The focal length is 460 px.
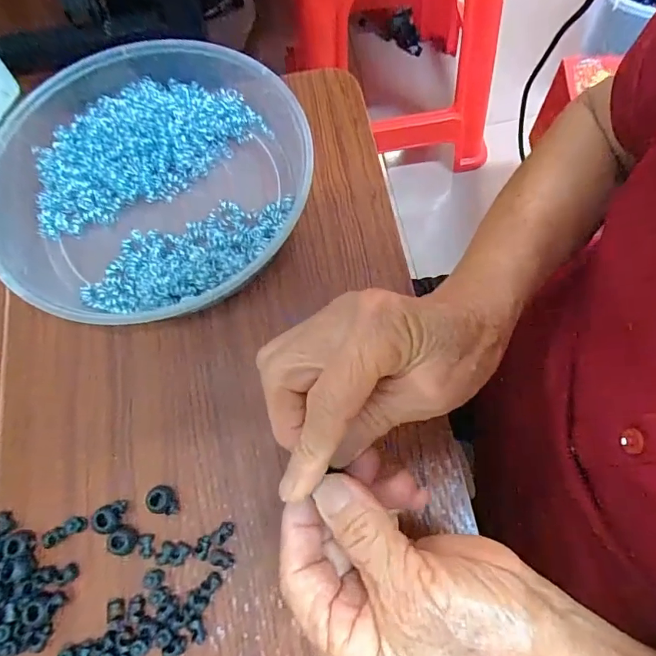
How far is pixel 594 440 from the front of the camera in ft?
0.758

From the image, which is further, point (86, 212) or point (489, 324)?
point (86, 212)

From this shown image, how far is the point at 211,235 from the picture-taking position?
334mm

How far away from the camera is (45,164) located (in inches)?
14.44

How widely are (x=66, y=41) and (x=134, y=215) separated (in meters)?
0.290

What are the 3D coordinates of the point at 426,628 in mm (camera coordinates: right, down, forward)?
(35, 106, 161)

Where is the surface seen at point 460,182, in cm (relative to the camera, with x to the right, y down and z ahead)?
(30.1, -33.0, 101.5)

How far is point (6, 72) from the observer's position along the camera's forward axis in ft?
1.313

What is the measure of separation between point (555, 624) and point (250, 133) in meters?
0.367

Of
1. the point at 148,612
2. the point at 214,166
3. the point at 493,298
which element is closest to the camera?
the point at 493,298

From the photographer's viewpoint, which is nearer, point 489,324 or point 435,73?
point 489,324

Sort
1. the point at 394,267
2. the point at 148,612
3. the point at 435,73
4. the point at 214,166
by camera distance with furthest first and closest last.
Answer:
the point at 435,73 > the point at 214,166 > the point at 394,267 > the point at 148,612

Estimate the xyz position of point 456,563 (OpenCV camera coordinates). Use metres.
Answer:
(0.051, 0.091, 0.176)

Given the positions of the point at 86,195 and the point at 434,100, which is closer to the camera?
the point at 86,195

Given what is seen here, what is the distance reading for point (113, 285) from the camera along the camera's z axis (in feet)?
1.100

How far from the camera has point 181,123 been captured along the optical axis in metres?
0.356

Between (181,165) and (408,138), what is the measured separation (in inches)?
25.56

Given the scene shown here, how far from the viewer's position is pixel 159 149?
0.355 meters

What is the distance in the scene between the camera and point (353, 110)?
15.01 inches

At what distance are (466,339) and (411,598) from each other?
0.102 m

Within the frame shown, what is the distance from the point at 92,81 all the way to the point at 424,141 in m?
0.679

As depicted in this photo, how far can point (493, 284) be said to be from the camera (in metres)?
0.226

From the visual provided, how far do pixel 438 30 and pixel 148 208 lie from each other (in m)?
1.108
